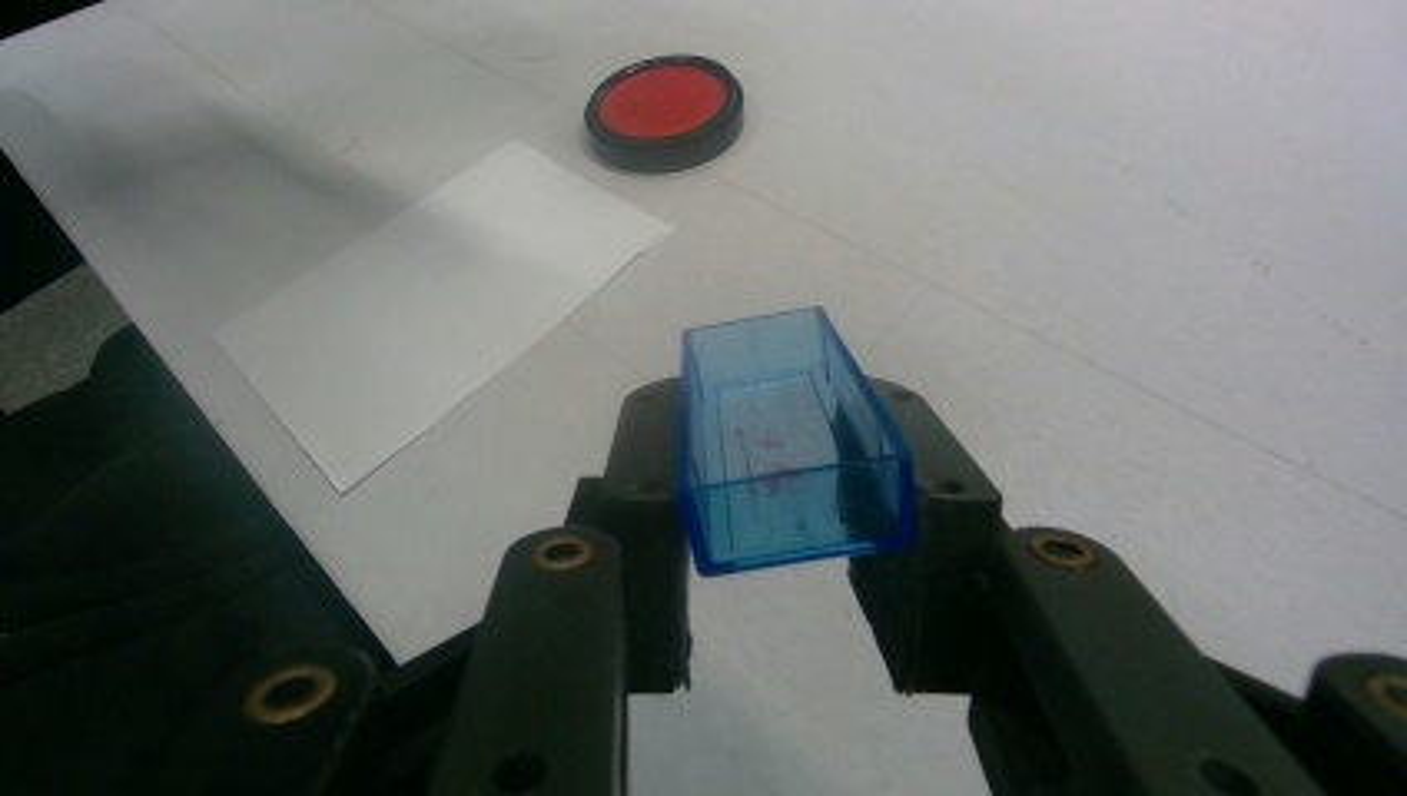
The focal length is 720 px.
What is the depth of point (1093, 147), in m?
0.282
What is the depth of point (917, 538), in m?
0.074
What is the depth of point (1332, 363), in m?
0.214
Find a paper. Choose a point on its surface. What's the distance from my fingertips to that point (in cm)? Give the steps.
Where the fingertips would meet: pixel (759, 438), depth ≈ 11.2 cm
Paper: pixel (370, 346), depth ≈ 25.9 cm
Forward = object depth − fingertip depth = 25.9 − 11.2 = 14.7 cm
Right of the fingertips ≈ -12.8 cm
Down from the fingertips ≈ -2.4 cm
Straight-line distance = √(forward² + right² + down²) = √(14.7² + (-12.8)² + (-2.4)²) = 19.6 cm
